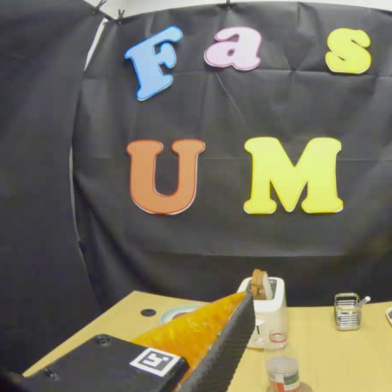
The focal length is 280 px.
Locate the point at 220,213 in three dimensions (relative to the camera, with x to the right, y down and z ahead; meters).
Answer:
(0.083, 0.068, 0.992)

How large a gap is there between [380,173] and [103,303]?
1340mm

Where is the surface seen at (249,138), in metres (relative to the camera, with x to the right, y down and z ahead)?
(0.182, -0.234, 0.974)

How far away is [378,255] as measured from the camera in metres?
0.824

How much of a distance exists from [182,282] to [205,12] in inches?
50.94

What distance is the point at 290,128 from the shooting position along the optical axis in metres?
0.934

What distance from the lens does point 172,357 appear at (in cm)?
8.3

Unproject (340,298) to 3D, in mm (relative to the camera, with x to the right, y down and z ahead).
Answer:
(408, 374, 734)

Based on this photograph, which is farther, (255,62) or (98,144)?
(98,144)

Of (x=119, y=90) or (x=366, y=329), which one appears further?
(x=119, y=90)

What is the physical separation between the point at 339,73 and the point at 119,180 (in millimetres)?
981

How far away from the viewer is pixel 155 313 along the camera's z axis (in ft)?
2.843

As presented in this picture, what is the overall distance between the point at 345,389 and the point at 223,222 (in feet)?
2.333

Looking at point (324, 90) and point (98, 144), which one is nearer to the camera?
point (324, 90)

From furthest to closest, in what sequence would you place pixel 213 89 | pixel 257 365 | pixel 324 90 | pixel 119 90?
pixel 119 90, pixel 213 89, pixel 324 90, pixel 257 365

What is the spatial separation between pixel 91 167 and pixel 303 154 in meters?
0.873

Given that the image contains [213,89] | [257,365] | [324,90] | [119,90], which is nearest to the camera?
[257,365]

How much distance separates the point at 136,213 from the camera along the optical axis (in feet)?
3.609

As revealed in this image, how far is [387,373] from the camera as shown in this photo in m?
0.387

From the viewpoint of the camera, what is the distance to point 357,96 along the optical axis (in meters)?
0.861

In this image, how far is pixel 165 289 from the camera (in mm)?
1066

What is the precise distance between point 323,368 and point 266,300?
0.797 ft

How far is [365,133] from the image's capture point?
848 millimetres
